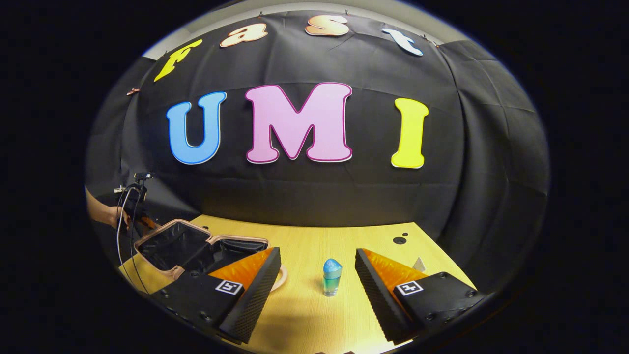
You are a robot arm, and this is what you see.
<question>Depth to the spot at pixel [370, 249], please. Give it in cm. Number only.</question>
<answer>49.6</answer>
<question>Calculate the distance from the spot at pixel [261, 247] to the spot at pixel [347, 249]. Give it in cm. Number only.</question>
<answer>29.6</answer>
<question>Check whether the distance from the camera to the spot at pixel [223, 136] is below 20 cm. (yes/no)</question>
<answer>no</answer>
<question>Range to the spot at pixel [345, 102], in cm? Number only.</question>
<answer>45.0</answer>
